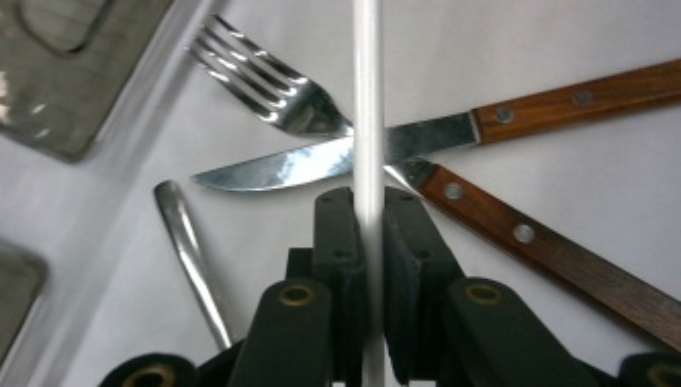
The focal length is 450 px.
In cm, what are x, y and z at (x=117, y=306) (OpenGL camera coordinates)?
(-8.6, -4.3, -16.8)

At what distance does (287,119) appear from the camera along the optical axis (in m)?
0.18

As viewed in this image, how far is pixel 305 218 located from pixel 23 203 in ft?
0.40

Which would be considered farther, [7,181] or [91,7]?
[7,181]

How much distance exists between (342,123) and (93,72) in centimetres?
9.9

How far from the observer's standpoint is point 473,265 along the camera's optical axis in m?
0.16

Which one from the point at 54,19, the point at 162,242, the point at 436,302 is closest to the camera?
the point at 436,302

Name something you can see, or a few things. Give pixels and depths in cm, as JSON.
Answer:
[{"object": "metal handle", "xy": [191, 254], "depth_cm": 16.9}, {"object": "thin white stick", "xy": [365, 101], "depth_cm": 8.8}, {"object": "crossed knife", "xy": [324, 156], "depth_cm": 16.7}]

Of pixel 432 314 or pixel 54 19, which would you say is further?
pixel 54 19

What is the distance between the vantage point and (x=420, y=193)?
6.27 inches

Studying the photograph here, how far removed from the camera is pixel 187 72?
190 millimetres

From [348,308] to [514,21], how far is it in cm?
15.2

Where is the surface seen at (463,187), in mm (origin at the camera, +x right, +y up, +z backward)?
(42, 2, -154)

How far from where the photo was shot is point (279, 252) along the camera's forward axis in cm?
16.6

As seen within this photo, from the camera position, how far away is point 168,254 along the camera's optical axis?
17.1 centimetres

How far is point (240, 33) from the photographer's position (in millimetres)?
191

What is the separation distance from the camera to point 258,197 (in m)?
0.17
